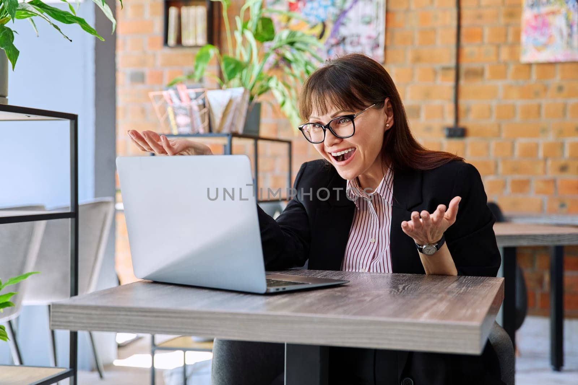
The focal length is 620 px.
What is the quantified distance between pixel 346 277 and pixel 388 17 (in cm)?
286

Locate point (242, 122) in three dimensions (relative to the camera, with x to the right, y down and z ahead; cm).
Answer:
(-20, -29, 261)

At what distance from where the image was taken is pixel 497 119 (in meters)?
3.61

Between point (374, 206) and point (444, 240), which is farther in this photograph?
point (374, 206)

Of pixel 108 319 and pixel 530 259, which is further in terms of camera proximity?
pixel 530 259

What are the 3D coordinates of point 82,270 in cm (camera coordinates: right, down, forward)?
(-85, 32, 256)

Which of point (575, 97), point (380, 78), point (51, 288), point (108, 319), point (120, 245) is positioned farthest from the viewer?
point (120, 245)

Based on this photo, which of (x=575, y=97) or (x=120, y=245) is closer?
(x=575, y=97)

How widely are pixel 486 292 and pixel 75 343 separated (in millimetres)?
1256

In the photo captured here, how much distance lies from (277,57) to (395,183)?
143cm

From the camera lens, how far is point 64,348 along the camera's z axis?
283 centimetres

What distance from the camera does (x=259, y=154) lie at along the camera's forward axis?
3939 mm

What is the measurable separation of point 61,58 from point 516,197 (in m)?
2.56

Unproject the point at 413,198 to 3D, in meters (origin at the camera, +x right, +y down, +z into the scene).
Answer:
(0.29, 0.01, 1.44)

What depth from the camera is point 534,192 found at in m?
3.57

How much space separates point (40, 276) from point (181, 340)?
2.02 feet

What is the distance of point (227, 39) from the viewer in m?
4.01

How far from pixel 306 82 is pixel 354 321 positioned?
905 millimetres

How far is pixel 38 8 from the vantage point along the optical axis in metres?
1.54

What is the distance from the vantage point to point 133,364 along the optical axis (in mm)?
2986

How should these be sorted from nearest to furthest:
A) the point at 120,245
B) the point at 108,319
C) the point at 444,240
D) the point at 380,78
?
the point at 108,319 < the point at 444,240 < the point at 380,78 < the point at 120,245

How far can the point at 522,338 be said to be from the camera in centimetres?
340

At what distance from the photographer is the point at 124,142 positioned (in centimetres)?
415
